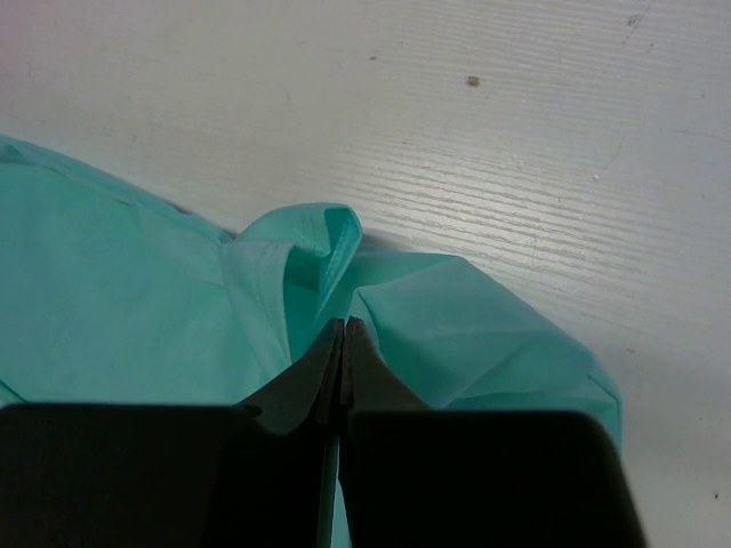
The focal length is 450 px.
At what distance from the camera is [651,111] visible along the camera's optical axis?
0.651 ft

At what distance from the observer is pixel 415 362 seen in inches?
7.89

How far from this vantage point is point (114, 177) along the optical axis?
0.948 ft

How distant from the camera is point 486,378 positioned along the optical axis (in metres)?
0.214

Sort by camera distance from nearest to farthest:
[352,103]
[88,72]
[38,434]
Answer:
[38,434] < [352,103] < [88,72]

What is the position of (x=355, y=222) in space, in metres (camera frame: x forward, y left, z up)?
(0.224, 0.005, 0.029)

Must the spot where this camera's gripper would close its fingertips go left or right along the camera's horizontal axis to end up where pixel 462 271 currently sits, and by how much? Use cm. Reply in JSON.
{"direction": "right", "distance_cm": 5.4}

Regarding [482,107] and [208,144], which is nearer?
[482,107]

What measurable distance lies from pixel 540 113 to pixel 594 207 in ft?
0.169

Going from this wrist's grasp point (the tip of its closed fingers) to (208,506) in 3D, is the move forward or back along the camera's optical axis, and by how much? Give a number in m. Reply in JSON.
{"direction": "back", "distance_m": 0.119}

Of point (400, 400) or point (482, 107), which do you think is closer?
point (400, 400)

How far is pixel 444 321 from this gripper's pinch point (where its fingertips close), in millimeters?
71

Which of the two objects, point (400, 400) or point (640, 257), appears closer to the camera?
point (400, 400)

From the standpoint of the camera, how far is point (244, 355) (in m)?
0.268

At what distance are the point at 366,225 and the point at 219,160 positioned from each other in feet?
0.330

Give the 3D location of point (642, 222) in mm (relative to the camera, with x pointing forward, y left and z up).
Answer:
(199, -124, 26)

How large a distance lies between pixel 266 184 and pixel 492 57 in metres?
0.137

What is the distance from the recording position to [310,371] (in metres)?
0.097

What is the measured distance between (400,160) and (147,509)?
22.0 centimetres

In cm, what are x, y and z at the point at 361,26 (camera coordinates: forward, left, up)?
(24.0, 0.2, 13.7)

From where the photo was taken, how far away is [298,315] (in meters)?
0.225

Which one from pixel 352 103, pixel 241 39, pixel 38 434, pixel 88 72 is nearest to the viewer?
pixel 38 434

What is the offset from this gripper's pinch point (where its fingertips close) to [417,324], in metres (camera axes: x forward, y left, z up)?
(0.054, -0.030, -0.003)

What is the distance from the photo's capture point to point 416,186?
0.755 ft

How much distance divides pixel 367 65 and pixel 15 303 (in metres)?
0.292

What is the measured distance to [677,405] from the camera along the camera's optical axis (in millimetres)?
194

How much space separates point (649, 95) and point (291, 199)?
0.181m
